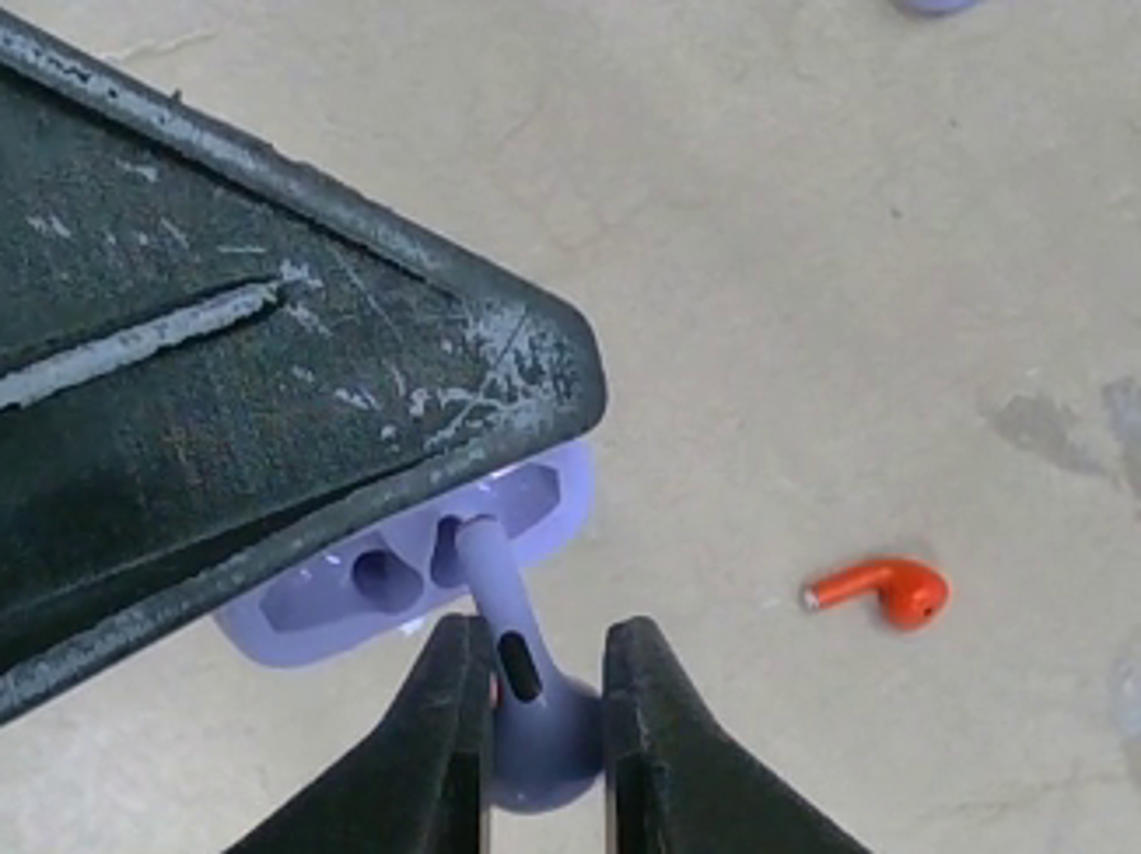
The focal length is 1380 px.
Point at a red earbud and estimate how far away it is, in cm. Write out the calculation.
Location: (876, 582)
Edges: (821, 574), (947, 603)
Apparent size = √((947 - 821)² + (603 - 574)²) = 129 px
Physical size ≈ 2.9 cm
Depth = focal length × physical size / apparent size = 1380 × 2.9 / 129 = 31.0 cm
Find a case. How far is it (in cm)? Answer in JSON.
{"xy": [418, 575], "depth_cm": 16.6}
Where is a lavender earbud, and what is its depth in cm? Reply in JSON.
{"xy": [533, 715], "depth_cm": 14.5}
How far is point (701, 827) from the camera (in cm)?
8.8
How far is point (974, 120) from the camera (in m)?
0.300
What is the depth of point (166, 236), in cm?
11.8
